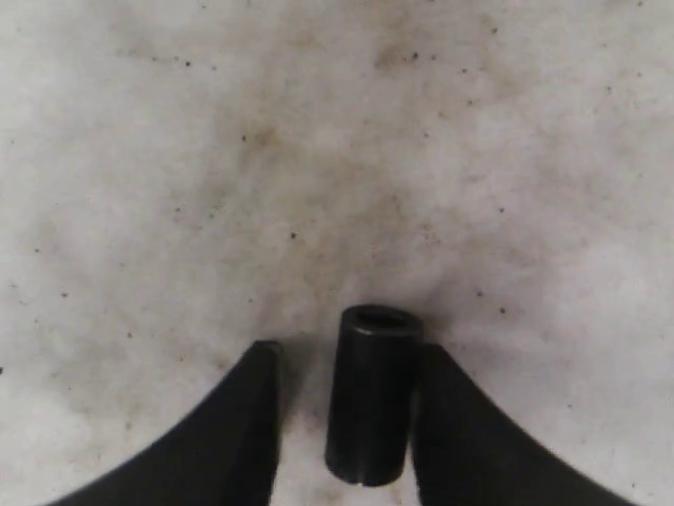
1. Looking at this photo, what's the depth of the spot at (330, 202) (cm)? Just the number.
11.4
2. How far into the scene is the spot at (226, 193), counting from the camera (cm)? Just the number.
11.5
3. Estimate how far from the lens the spot at (36, 469) is. Measure in cm. Just the number.
12.8
4. distance from camera to the spot at (158, 488) (cm)? Just the number.
6.2
